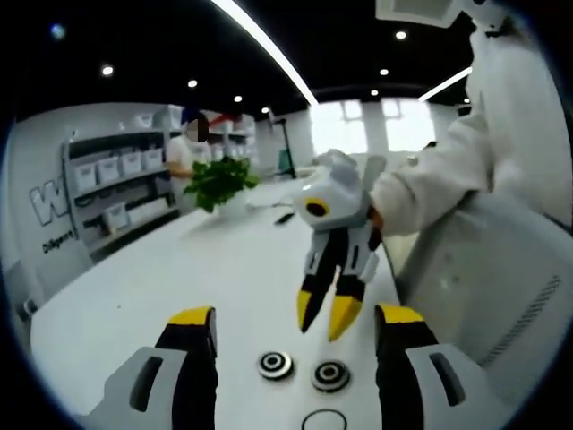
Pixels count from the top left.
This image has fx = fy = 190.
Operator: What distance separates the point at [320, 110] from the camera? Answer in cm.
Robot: Around 454.3 centimetres.
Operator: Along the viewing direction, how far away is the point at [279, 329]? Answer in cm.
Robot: About 24.6 centimetres from the camera.
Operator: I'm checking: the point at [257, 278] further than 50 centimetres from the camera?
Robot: no
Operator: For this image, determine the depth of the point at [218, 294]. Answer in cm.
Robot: Around 34.3 centimetres.
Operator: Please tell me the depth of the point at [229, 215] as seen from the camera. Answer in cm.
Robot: 84.6 centimetres, roughly.
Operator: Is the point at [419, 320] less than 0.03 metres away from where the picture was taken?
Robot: no
